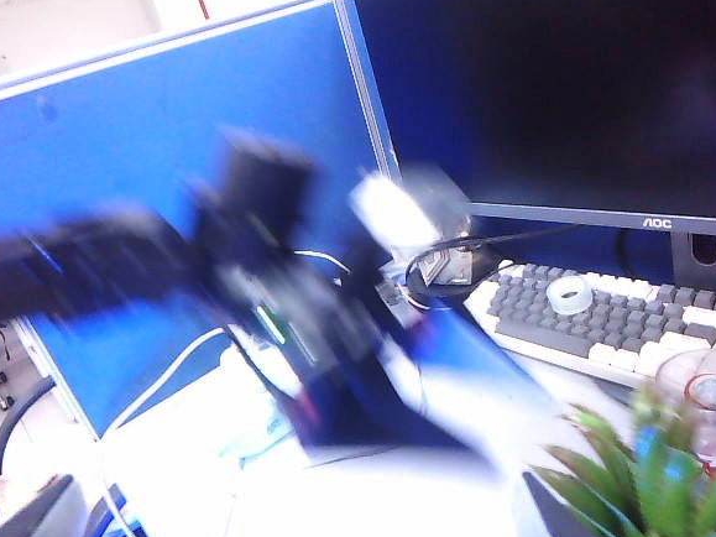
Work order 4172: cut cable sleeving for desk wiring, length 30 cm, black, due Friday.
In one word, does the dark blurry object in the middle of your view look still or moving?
Moving
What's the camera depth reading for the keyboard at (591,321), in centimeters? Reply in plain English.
Close to 62.0 cm.
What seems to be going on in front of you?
A dark robotic arm moving over a desk
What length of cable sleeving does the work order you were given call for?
30 cm
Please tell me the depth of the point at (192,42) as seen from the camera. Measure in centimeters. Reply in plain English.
Maybe 75.4 cm.
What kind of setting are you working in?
It is a white desk with blue partition panels behind it.
